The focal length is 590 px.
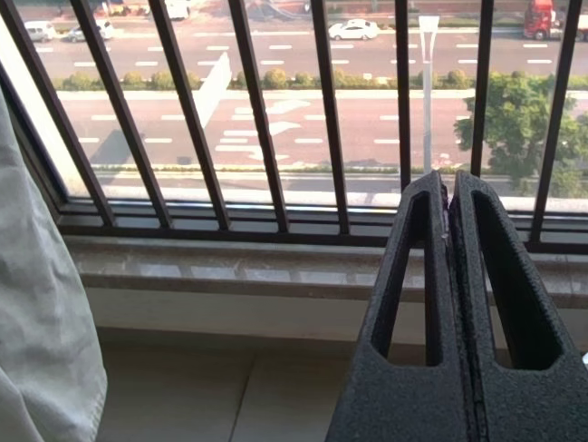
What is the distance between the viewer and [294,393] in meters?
1.28

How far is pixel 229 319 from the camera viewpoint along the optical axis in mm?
1325

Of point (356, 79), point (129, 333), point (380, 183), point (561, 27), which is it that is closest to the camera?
point (561, 27)

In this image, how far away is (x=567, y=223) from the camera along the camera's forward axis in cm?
108.3

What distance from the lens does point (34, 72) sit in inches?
42.29

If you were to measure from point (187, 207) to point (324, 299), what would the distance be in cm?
33.7

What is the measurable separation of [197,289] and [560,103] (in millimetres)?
770

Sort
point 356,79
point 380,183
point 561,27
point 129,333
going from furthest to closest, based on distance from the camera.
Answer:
point 129,333 → point 380,183 → point 356,79 → point 561,27

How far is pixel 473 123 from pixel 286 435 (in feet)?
2.38

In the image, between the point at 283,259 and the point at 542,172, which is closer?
the point at 542,172

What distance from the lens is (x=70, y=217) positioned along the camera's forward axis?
1294 millimetres

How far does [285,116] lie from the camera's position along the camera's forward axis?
3.478 ft

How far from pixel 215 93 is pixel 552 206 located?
660 mm

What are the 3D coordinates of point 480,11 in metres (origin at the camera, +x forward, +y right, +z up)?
(0.822, 0.270, 0.305)

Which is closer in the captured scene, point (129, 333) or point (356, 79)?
point (356, 79)

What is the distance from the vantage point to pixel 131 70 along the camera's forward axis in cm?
106.5

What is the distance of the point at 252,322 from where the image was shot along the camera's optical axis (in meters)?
1.32

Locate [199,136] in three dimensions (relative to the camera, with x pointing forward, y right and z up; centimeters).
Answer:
(110.2, -16.3, 15.2)

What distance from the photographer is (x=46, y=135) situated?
1.22m

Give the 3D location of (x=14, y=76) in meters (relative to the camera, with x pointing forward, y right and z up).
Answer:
(1.131, -0.482, 0.254)

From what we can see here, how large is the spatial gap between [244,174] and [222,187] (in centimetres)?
6.2

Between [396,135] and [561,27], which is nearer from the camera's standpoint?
[561,27]

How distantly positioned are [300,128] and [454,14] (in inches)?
13.62
